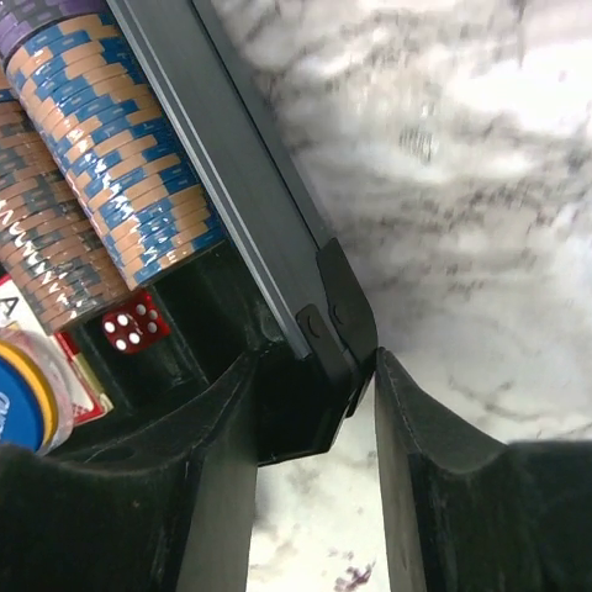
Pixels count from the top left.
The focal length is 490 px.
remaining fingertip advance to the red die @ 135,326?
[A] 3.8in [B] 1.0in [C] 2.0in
B
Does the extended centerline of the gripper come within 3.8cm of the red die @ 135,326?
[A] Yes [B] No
B
